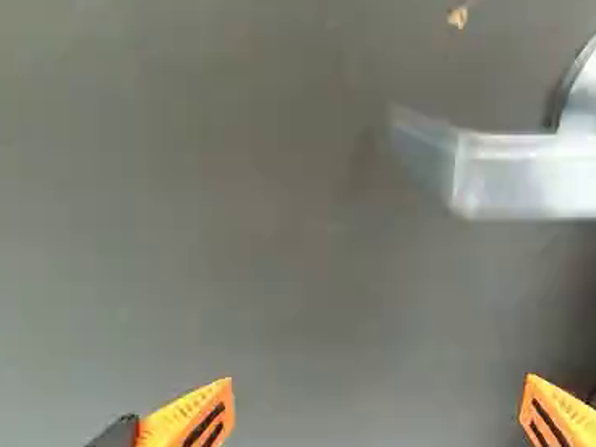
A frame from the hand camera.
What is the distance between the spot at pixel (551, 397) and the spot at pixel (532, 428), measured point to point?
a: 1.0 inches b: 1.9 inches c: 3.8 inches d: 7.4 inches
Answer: a
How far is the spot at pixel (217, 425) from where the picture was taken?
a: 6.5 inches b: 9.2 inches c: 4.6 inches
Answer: a
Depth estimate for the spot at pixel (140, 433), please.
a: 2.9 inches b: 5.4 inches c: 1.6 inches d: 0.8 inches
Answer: b
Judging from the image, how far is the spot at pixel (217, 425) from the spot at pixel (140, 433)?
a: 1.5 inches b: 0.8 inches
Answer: a
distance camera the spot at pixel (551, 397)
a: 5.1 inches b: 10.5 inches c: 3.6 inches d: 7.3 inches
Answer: a
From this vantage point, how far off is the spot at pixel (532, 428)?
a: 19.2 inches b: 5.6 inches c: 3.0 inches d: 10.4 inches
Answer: b
